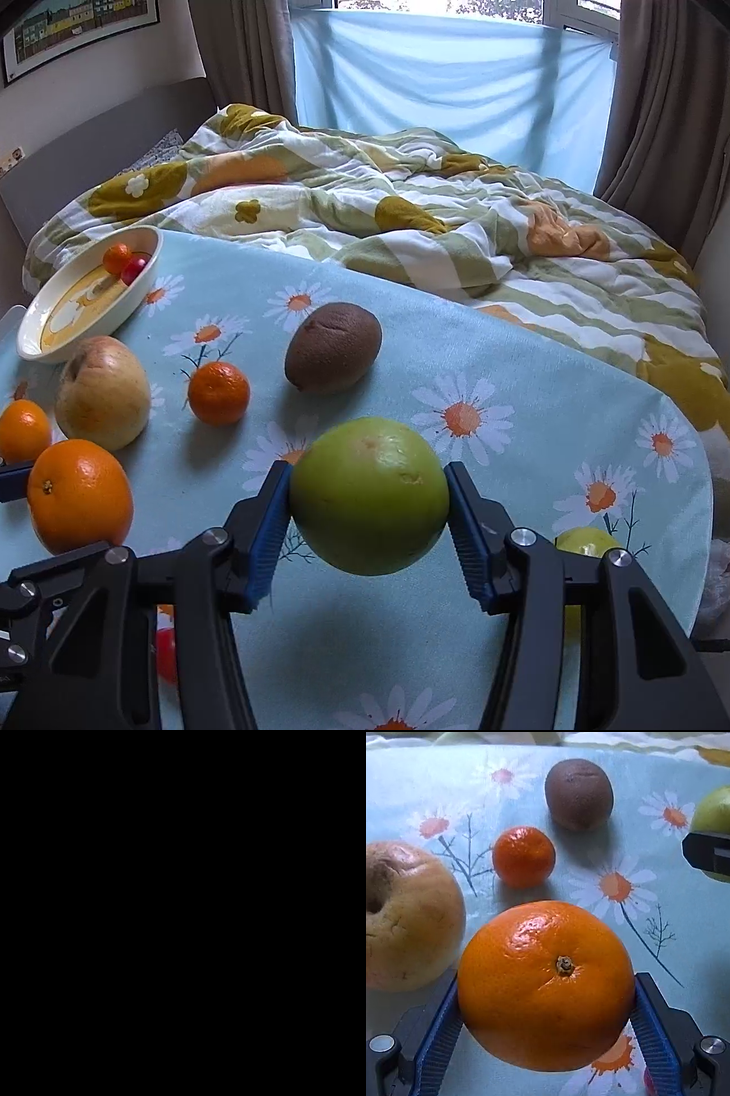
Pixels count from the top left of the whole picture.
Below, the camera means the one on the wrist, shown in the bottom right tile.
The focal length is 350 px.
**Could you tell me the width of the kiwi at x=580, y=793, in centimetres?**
4.8 cm.

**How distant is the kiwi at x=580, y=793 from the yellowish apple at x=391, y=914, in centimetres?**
14.7 cm.

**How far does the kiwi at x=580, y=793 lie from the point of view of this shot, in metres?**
0.225 m.

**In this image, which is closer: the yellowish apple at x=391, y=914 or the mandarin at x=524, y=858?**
The yellowish apple.

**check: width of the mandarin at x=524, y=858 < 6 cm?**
Yes.

